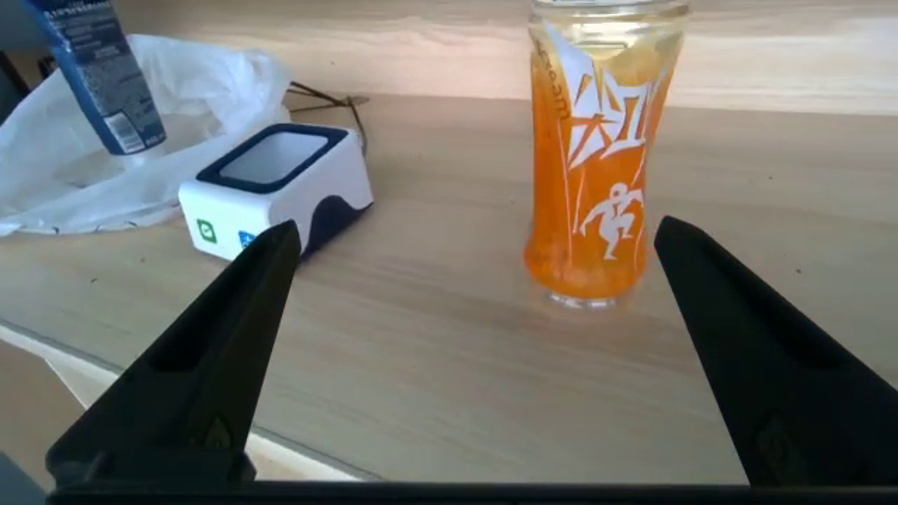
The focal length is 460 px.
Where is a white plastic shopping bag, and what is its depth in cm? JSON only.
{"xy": [86, 153], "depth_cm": 53.0}
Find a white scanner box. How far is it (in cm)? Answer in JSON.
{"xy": [275, 191], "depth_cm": 30.0}
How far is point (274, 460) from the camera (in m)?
0.22
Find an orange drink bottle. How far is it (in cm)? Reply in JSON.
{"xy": [605, 153], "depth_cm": 20.3}
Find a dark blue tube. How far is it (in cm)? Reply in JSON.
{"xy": [101, 70], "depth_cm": 45.2}
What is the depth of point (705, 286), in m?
0.10
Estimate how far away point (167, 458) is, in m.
0.06
